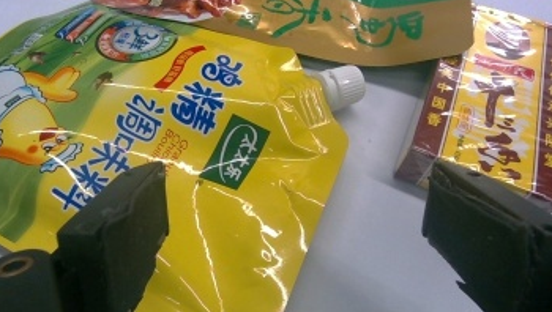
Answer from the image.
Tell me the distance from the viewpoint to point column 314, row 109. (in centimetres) ~16.2 centimetres
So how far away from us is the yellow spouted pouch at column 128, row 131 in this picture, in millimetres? ~152 millimetres
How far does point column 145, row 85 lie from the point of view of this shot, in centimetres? ~16.0 centimetres
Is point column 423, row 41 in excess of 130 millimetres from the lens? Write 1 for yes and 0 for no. 1
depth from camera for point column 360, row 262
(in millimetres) ~143 millimetres
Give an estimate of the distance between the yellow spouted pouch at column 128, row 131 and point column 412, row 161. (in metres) ~0.126 metres
